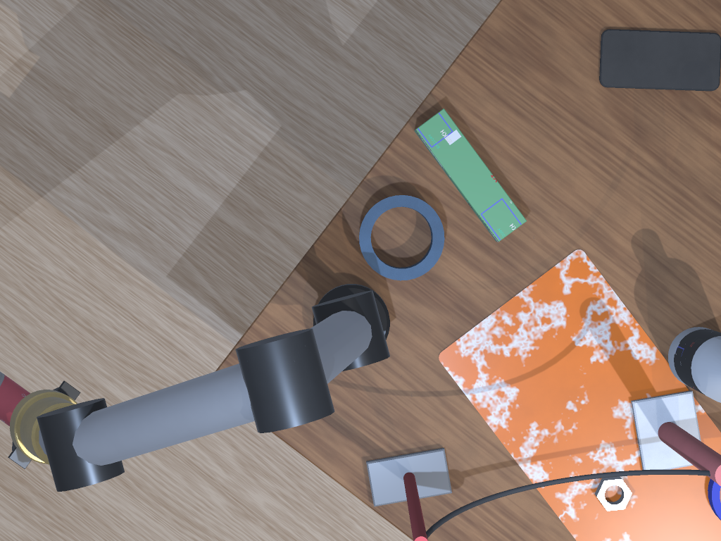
| estimated depth of the phone at 660,60 | 213 centimetres |
| estimated depth of the box at 470,175 | 210 centimetres |
| estimated depth of the nut at 621,501 | 213 centimetres |
